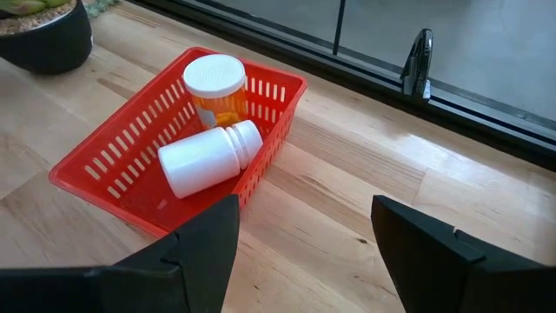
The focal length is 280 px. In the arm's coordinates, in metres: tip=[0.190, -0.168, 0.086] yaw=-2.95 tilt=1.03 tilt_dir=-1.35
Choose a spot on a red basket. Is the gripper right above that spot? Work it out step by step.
Red basket: pixel (114, 155)
Going straight down, the gripper lands at: (306, 276)
Error right in the image ≈ -0.135 m
Error up in the image ≈ 0.070 m
Image right, in the arm's axes = (cos(yaw), sin(yaw)) = (cos(-2.95), sin(-2.95)) = (-0.982, -0.190)
Image up, in the arm's axes = (-sin(yaw), cos(yaw)) = (0.190, -0.982)
Move = error right · image right + error up · image up = -0.135 · (-0.982, -0.190) + 0.070 · (0.190, -0.982) = (0.146, -0.043) m
Target = tip + move = (0.190, -0.168) + (0.146, -0.043) = (0.336, -0.211) m
Length of the move = √(0.146² + (-0.043)²) = 0.152 m
Lined up (within 0.02 m)? 0.152 ≥ 0.02, so no
